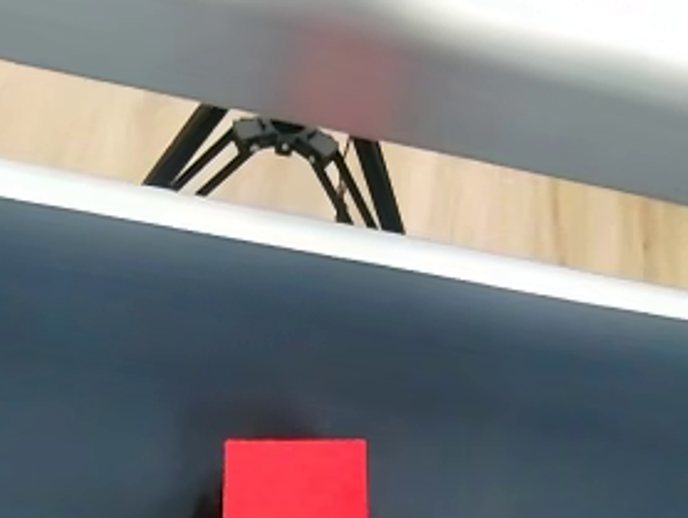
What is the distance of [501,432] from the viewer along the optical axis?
176mm

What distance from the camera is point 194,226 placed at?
18.5cm

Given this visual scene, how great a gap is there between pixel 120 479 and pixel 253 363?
48mm

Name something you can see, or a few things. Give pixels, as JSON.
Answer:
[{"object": "red cube", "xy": [295, 509]}]

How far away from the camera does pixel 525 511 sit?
16.5 centimetres

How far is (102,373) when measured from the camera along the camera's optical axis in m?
0.162

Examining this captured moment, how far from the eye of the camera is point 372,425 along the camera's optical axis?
168 millimetres

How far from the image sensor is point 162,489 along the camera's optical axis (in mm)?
150

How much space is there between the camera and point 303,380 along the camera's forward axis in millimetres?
171

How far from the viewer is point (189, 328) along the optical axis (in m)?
0.172

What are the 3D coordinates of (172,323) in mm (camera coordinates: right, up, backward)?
(-49, -19, -172)

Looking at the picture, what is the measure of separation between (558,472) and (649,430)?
0.035 metres

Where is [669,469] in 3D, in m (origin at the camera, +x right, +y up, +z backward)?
(0.099, -0.064, -0.181)
